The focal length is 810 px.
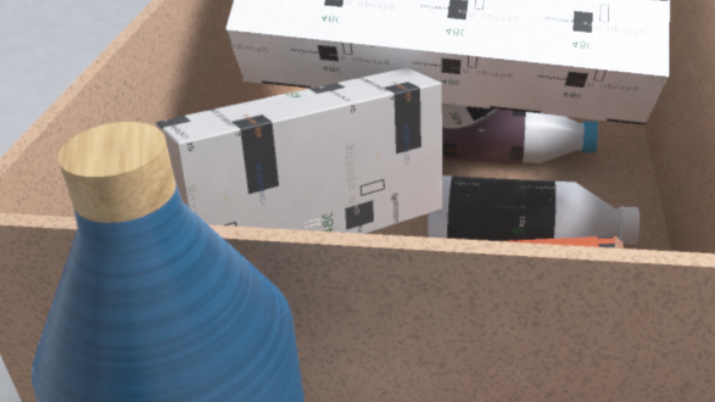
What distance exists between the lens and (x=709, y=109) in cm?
56.1

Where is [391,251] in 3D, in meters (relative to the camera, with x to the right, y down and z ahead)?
(0.015, 0.021, 0.342)

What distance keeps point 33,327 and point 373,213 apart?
0.207 m

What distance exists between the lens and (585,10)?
0.521 m

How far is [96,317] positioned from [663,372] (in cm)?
24.4

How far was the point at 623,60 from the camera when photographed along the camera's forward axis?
50.3 centimetres

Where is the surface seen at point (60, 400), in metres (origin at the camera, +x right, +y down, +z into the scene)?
(-0.092, 0.062, 0.259)

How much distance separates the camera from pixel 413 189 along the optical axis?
527mm

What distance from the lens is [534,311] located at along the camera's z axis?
34.8 cm

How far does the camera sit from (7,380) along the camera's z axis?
1.718 m

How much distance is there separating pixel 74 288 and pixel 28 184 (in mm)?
196

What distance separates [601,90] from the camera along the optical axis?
523 mm

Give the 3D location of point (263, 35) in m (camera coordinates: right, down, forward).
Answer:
(-0.060, -0.107, 0.533)

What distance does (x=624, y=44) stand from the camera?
508mm

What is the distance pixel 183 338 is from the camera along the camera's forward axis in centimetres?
25.1

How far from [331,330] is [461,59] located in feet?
0.726

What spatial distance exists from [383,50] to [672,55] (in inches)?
12.31
